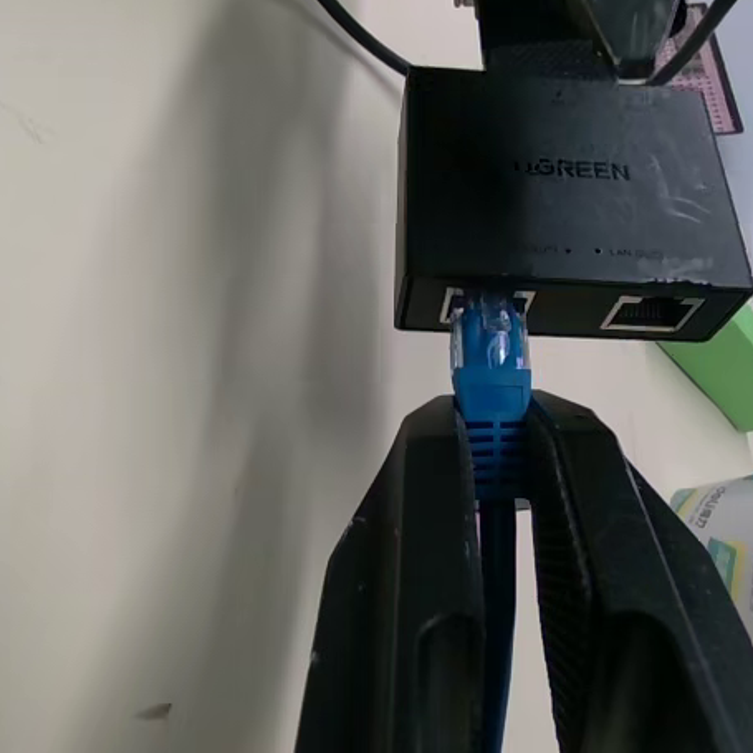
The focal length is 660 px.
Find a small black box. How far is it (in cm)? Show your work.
Location: (575, 197)
Edges: (398, 198), (734, 213)
Span in the image = √((734 − 398)² + (213 − 198)²) = 336 px
Real span ≈ 5.5 cm
Distance from the camera = focal length × real span ÷ span in the image = 660 × 5.5 ÷ 336 = 10.8 cm
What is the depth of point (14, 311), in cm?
11.8
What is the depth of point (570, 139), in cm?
11.2
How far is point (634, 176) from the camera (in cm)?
10.8
